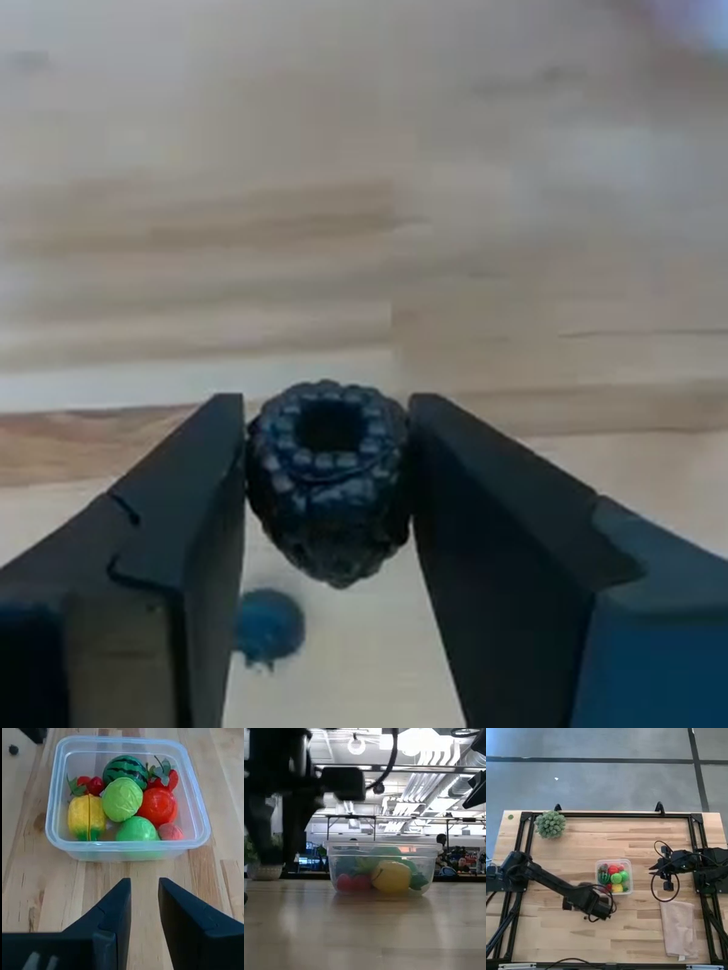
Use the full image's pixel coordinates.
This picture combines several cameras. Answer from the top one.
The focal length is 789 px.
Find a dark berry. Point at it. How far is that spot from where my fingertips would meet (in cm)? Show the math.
Where the fingertips would meet: at (341, 434), depth ≈ 11.0 cm
Dark berry: at (330, 479), depth ≈ 9.3 cm
Forward = object depth - fingertip depth = 9.3 - 11.0 = -1.7 cm
Right of the fingertips ≈ -0.3 cm
Down from the fingertips ≈ 0.2 cm
Total distance = √(forward² + right² + down²) = √((-1.7)² + (-0.3)² + 0.2²) = 1.7 cm
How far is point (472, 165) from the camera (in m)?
0.141
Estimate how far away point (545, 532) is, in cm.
6.7
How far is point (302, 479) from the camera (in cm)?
9.4
